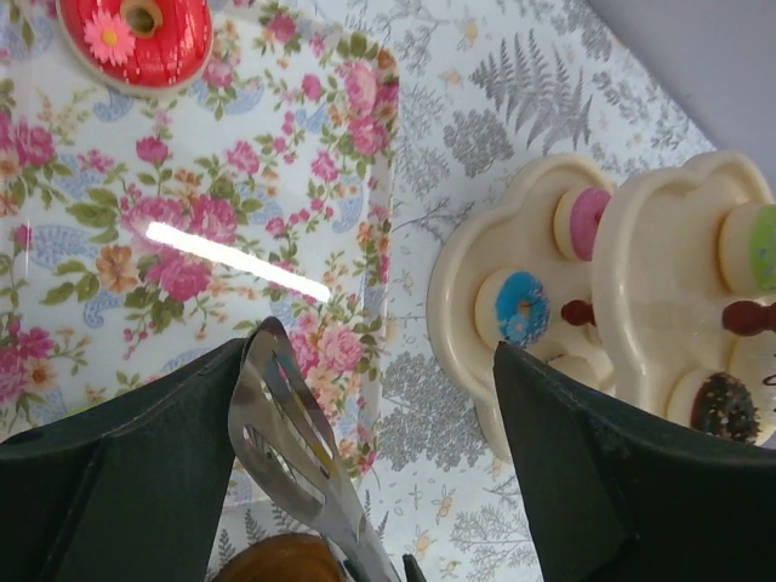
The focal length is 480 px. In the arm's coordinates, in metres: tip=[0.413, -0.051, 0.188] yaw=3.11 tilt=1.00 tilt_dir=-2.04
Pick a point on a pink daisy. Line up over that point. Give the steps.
Pink daisy: at (109, 36)
Where the gripper would land: (227, 322)
Gap right in the image: about -0.065 m
Gap up in the image: about 0.134 m
Image right, in the arm's axes = (cos(yaw), sin(yaw)) = (cos(3.11), sin(3.11)) = (-1.000, 0.032)
Image up, in the arm's axes = (-sin(yaw), cos(yaw)) = (-0.032, -1.000)
Move = gap right * image right + gap up * image up = -0.065 * (-1.000, 0.032) + 0.134 * (-0.032, -1.000) = (0.061, -0.136) m
Target = tip + move = (0.413, -0.051) + (0.061, -0.136) = (0.474, -0.187) m
Length of the move = sqrt(0.061^2 + (-0.136)^2) = 0.149 m
Already lined up (within 0.02 m)? 0.149 >= 0.02, so no
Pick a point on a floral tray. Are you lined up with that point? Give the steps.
Floral tray: at (178, 218)
Where the gripper would land: (227, 322)
Gap right in the image: about -0.028 m
Gap up in the image: about 0.059 m
Image right, in the arm's axes = (cos(yaw), sin(yaw)) = (cos(3.11), sin(3.11)) = (-1.000, 0.032)
Image up, in the arm's axes = (-sin(yaw), cos(yaw)) = (-0.032, -1.000)
Move = gap right * image right + gap up * image up = -0.028 * (-1.000, 0.032) + 0.059 * (-0.032, -1.000) = (0.026, -0.060) m
Target = tip + move = (0.413, -0.051) + (0.026, -0.060) = (0.439, -0.111) m
Length of the move = sqrt(0.026^2 + (-0.060)^2) = 0.065 m
Lined up (within 0.02 m)? 0.065 >= 0.02, so no
